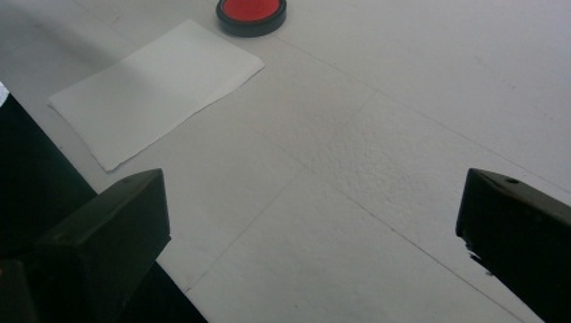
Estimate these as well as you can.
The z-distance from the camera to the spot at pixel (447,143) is 8.2 in.
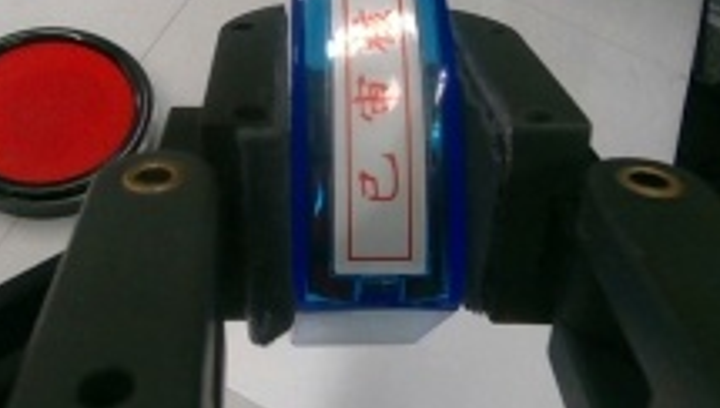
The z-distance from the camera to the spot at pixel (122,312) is 2.4 in.
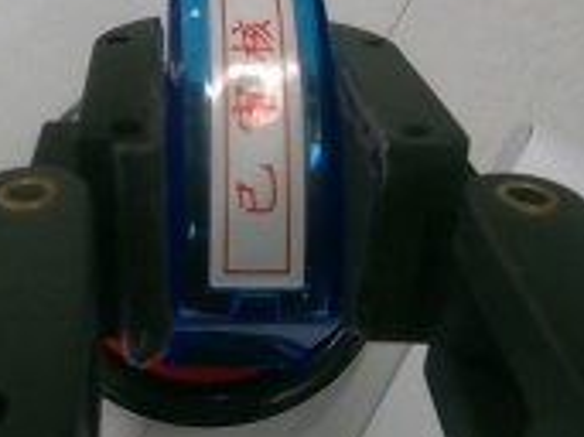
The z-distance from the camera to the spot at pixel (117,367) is 4.8 in.
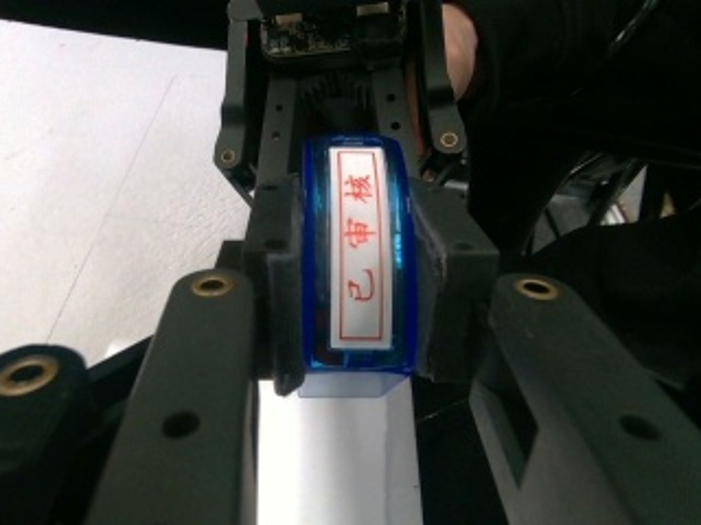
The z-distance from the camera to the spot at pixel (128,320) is 10.2 in.
